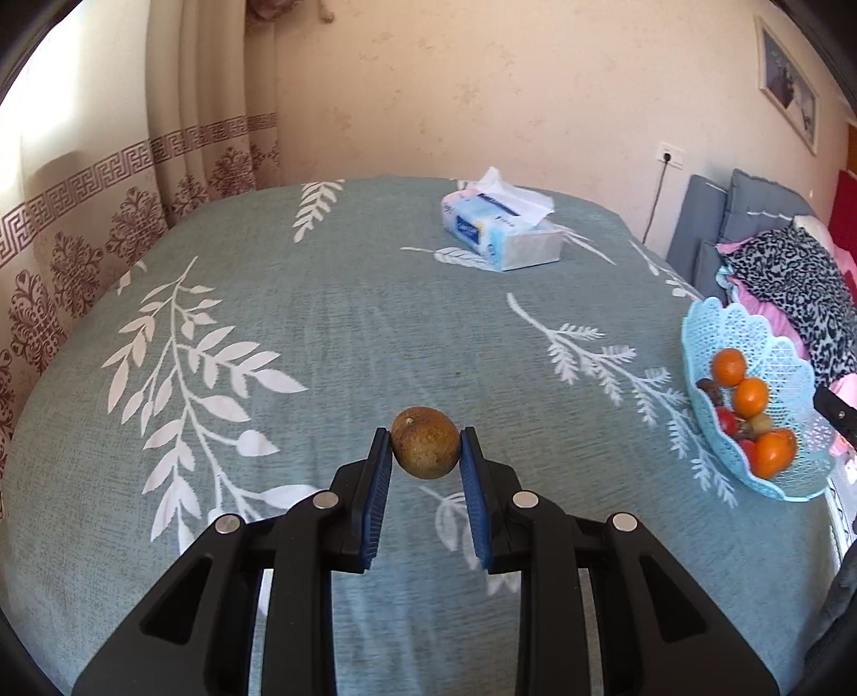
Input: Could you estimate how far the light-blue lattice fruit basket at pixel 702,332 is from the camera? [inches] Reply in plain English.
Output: Relative to the camera, the light-blue lattice fruit basket at pixel 702,332 sits at a depth of 9.0 in.
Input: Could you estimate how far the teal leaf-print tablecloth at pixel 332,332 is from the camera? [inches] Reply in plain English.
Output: Relative to the camera, the teal leaf-print tablecloth at pixel 332,332 sits at a depth of 9.8 in.
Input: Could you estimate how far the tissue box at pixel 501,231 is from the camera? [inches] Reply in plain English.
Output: Relative to the camera, the tissue box at pixel 501,231 sits at a depth of 11.9 in.
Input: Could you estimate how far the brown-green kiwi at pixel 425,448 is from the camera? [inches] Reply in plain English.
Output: Relative to the camera, the brown-green kiwi at pixel 425,448 sits at a depth of 4.2 in.
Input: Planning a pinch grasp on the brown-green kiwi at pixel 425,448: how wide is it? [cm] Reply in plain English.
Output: To grasp the brown-green kiwi at pixel 425,448, the gripper must open about 2.4 cm.
